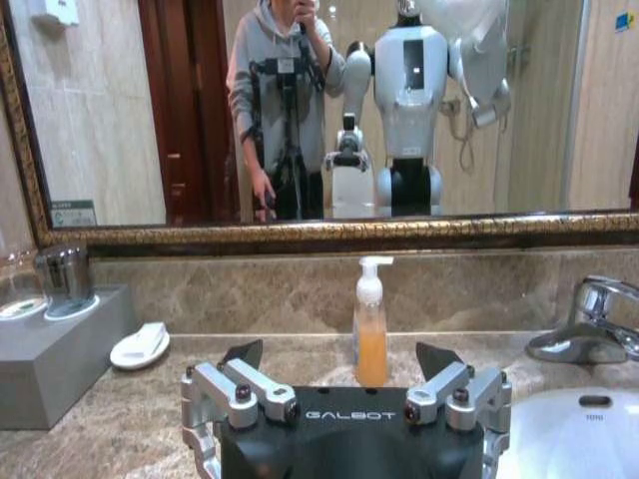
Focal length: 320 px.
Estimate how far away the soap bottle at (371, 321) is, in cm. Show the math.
Physical size ≈ 4.1 cm
Edges: (353, 320), (385, 322)
Size in pixels = √((385 − 353)² + (322 − 320)²) = 32 px
Distance = focal length × physical size ÷ size in pixels = 320 × 4.1 ÷ 32 = 41.0 cm
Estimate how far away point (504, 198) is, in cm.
221.3
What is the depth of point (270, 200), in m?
1.111
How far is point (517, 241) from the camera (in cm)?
48.2
